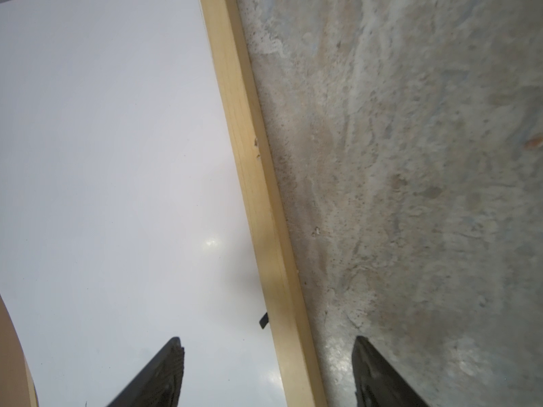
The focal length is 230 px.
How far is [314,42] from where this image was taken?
0.120 m

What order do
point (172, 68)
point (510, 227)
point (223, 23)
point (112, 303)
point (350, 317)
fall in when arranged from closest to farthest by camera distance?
1. point (510, 227)
2. point (350, 317)
3. point (223, 23)
4. point (172, 68)
5. point (112, 303)

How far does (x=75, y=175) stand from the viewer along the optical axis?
0.682 feet

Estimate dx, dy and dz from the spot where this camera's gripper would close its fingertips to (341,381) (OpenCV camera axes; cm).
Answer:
(3.8, 2.6, 1.8)

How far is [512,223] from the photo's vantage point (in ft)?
0.281

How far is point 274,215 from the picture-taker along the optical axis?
116 millimetres

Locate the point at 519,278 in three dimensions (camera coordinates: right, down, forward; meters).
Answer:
(0.091, 0.026, 0.084)

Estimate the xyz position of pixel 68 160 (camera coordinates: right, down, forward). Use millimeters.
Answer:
(-190, -37, 212)

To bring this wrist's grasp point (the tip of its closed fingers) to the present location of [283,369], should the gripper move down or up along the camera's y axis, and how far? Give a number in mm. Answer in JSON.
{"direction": "down", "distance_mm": 23}

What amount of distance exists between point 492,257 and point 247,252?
0.110 metres

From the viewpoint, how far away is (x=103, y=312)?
0.192 metres

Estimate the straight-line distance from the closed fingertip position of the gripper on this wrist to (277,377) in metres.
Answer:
0.049

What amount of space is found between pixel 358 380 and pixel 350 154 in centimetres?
8.8

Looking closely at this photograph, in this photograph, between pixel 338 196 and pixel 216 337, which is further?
pixel 216 337

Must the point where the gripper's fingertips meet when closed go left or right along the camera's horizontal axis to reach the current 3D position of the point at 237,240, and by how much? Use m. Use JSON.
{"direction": "left", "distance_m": 0.018}

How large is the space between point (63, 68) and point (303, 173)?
0.817ft

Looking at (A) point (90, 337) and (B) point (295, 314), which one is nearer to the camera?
(B) point (295, 314)

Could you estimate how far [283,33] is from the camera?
128 mm

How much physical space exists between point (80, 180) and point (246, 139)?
179 millimetres

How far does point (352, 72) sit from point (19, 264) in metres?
0.390

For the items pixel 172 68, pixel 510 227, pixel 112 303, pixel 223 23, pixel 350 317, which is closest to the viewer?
pixel 510 227

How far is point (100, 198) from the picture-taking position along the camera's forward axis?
19.2cm

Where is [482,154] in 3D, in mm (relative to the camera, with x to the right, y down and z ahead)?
(81, -17, 90)

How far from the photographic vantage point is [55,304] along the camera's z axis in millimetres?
227

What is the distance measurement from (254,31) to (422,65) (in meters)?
0.089

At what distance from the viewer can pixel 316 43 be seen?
0.120 m

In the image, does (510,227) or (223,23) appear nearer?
(510,227)
